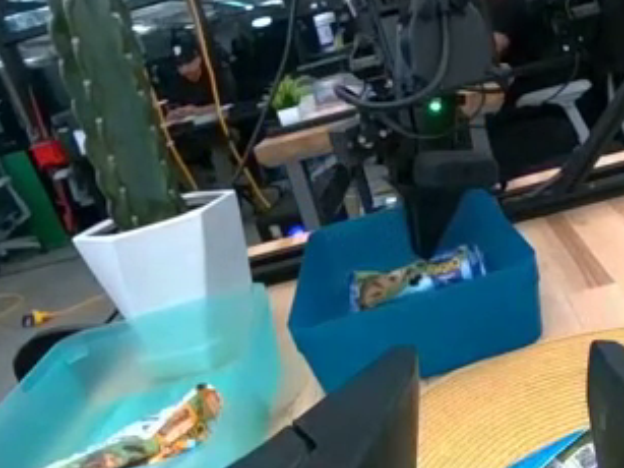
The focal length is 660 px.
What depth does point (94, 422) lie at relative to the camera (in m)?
0.586

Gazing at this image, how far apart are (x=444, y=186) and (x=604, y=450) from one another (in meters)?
0.430

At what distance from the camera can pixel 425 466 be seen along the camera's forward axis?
37.4 centimetres

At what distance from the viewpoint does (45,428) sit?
21.90 inches

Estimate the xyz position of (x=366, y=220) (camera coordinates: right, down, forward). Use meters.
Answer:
(0.058, -0.013, 0.677)

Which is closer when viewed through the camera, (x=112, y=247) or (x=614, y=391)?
(x=614, y=391)

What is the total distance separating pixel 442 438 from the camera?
0.394 metres

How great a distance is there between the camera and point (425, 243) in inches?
23.39

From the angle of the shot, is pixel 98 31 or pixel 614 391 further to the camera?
pixel 98 31

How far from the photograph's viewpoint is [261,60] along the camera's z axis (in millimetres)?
4015

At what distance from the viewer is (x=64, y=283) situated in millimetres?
4051

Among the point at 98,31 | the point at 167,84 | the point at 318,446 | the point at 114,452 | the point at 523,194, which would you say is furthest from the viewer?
the point at 167,84

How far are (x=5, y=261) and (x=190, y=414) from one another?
16.079ft

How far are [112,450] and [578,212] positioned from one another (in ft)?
1.675

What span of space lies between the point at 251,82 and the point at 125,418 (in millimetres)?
3638

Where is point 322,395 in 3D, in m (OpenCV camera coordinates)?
(0.009, 0.121, 0.497)

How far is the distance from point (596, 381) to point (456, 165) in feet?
1.377

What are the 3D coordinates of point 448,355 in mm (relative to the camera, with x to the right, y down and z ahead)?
(97, 87, 461)

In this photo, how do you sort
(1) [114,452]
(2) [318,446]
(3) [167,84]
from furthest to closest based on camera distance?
(3) [167,84], (1) [114,452], (2) [318,446]

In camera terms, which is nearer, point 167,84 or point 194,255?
point 194,255

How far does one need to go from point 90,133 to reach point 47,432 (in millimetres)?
241

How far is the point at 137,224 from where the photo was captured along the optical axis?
617 millimetres

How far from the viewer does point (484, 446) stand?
1.214ft
